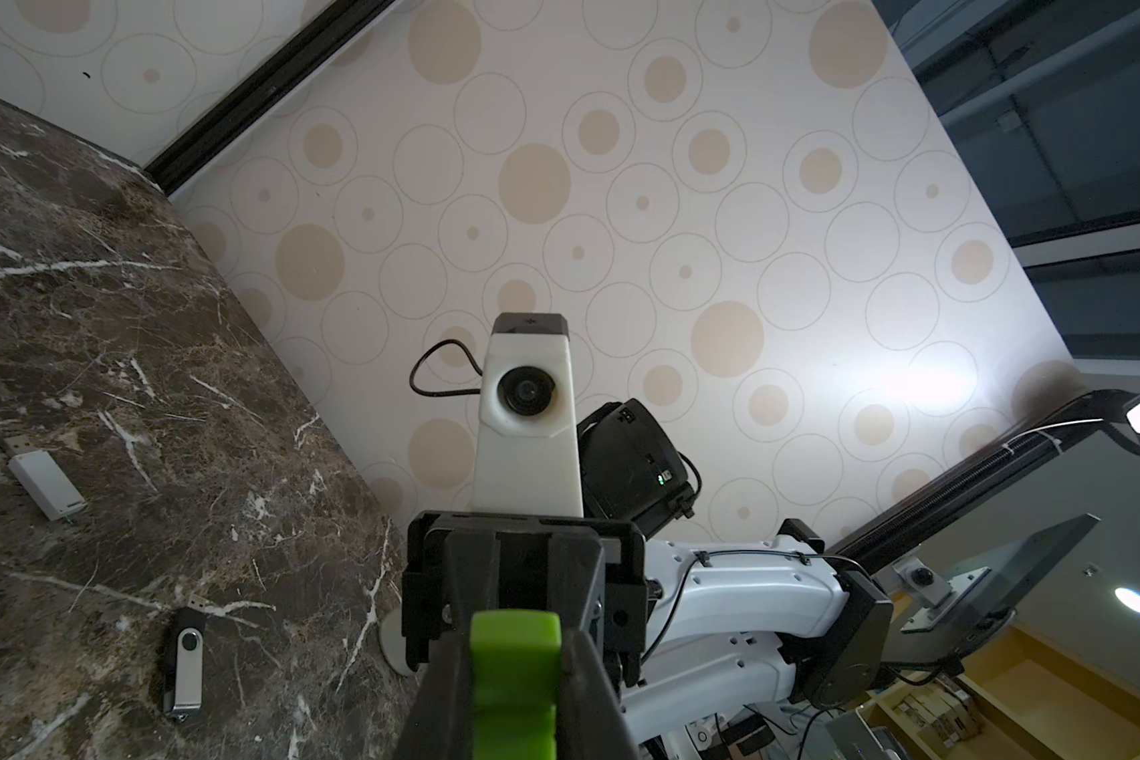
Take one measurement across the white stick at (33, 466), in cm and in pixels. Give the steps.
True size ≈ 5.9 cm
Opposite edges: (11, 438), (70, 514)
Size in the image = √((70 - 11)² + (514 - 438)²) = 96 px
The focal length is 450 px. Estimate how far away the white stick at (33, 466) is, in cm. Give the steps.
Distance = focal length × true size / size in the image = 450 × 5.9 / 96 = 27.7 cm
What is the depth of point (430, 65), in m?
0.65
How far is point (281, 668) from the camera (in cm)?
34.9
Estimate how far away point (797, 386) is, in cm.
66.6
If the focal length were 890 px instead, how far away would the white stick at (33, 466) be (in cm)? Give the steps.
Distance = focal length × true size / size in the image = 890 × 5.9 / 96 = 54.7 cm
